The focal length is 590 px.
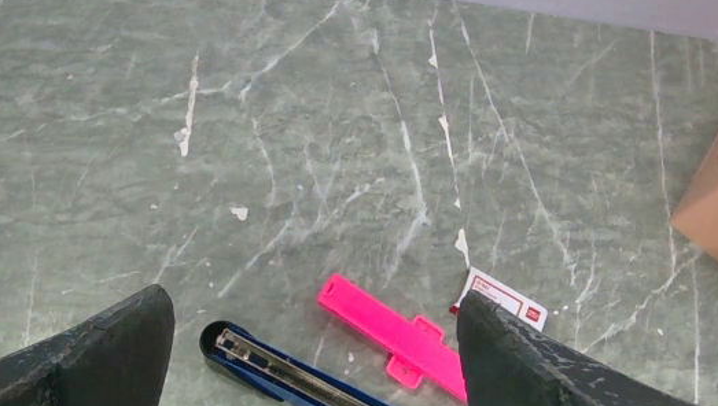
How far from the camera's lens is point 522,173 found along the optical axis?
21.06 inches

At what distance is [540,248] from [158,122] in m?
0.33

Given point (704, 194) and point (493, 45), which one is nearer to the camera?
point (704, 194)

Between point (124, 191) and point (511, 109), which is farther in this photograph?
point (511, 109)

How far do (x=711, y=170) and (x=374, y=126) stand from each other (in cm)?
31.4

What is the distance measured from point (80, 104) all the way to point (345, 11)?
262mm

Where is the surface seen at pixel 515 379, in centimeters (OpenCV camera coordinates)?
(2.7, 3.0, 10.0)

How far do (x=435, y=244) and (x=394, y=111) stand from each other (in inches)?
5.20

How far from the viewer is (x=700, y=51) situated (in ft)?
2.27

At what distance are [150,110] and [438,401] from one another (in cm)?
31.5

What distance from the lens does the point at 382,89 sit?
0.54 m

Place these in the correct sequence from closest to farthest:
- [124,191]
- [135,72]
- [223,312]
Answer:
[223,312], [124,191], [135,72]

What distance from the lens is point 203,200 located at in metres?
0.45

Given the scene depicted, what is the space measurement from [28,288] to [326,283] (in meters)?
0.20

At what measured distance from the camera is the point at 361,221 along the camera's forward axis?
469 mm

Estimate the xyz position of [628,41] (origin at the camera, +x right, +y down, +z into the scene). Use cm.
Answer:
(29.5, -17.7, 66.6)

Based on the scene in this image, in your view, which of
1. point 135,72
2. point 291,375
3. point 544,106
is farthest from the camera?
point 544,106

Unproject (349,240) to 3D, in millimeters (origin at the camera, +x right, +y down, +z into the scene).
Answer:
(-8, 30, 458)

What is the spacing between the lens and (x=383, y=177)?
496 mm

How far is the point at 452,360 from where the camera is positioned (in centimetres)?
41.2

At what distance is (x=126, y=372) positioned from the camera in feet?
0.37

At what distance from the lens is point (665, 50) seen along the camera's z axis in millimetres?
675

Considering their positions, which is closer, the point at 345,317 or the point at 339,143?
the point at 345,317
